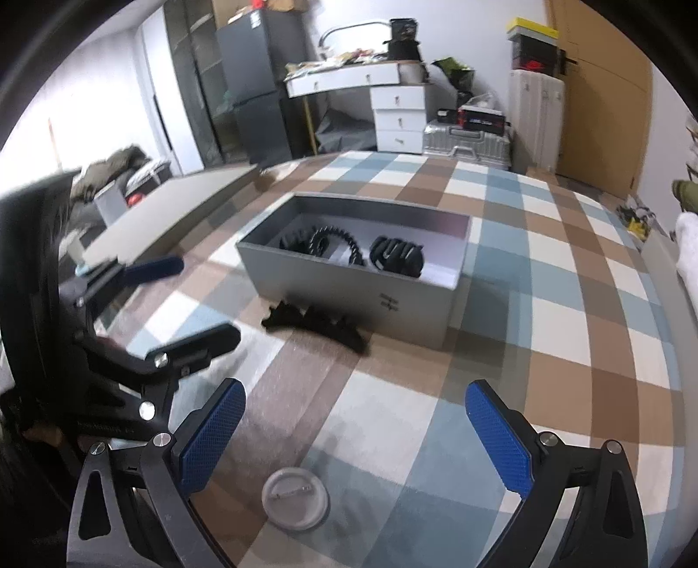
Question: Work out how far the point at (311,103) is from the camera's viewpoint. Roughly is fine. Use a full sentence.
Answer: The range from the camera to the point at (311,103) is 68 in.

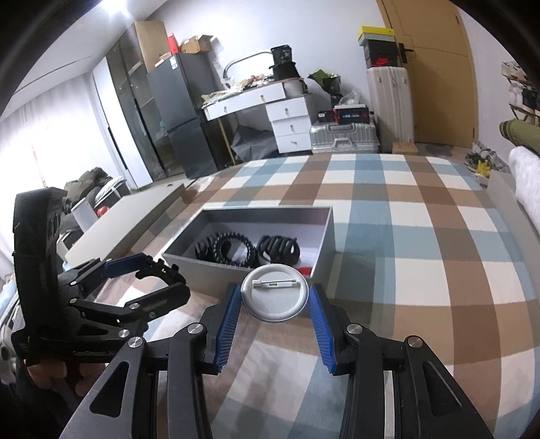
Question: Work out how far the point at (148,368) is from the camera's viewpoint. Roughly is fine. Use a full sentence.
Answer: The range from the camera to the point at (148,368) is 2 in.

